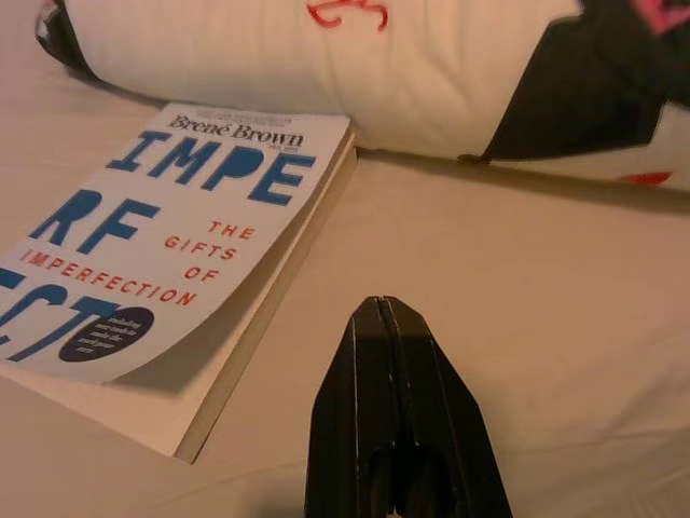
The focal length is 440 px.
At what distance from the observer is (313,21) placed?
0.234m

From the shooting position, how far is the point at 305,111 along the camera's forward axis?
0.824ft

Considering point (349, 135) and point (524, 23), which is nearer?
point (524, 23)

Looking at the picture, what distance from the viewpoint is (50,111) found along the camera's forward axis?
0.998 feet

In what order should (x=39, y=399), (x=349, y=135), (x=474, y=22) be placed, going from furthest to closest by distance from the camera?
(x=349, y=135) → (x=474, y=22) → (x=39, y=399)

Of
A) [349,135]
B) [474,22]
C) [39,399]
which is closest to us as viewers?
[39,399]

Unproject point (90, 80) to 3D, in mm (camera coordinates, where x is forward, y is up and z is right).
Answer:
(324, 127, -188)

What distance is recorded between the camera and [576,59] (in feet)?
0.635

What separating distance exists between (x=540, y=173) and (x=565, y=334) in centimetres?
8.7

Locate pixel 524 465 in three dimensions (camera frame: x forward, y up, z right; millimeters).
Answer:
(177, -85, 71)

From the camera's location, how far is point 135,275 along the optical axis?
198mm

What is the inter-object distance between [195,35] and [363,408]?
25.3 cm

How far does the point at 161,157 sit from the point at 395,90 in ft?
0.452

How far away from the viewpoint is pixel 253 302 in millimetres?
195

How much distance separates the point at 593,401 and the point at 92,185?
27.2cm

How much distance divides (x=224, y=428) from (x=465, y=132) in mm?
175

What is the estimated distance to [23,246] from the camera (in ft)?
0.729

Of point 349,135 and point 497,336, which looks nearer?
point 497,336

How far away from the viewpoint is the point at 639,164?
20.4 centimetres

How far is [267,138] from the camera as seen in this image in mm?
252

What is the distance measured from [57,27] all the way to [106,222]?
162mm

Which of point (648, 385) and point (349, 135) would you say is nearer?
point (648, 385)

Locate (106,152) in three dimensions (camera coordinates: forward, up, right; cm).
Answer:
(26.9, 6.1, -14.6)
